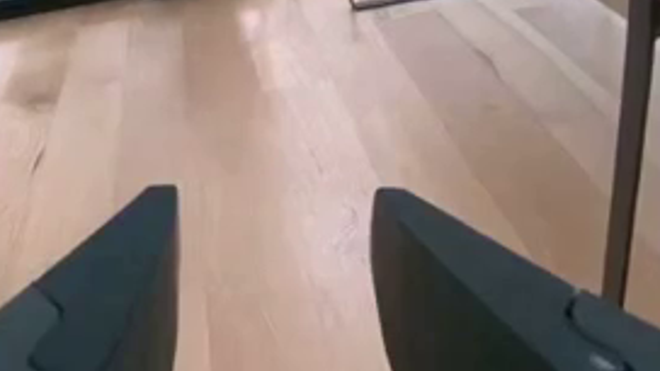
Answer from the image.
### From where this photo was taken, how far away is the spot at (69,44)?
Roughly 25.1 in

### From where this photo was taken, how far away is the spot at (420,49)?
Roughly 21.4 in

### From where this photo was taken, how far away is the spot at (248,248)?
Roughly 15.1 in

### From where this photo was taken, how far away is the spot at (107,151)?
Roughly 18.7 in

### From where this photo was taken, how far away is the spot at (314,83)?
Roughly 20.5 in

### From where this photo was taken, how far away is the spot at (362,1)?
Roughly 24.9 in

